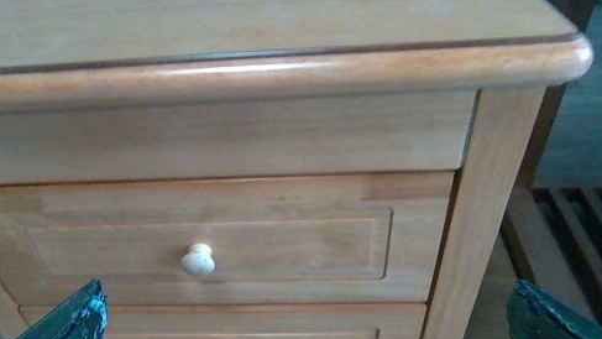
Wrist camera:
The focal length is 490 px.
(1) Would panning the wrist camera slightly right bring the round pale knob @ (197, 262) nearer the image centre?
Solution: no
(2) Pushed sideways the long way to the frame's border, which border does the round pale knob hit, left or right?
Solution: right
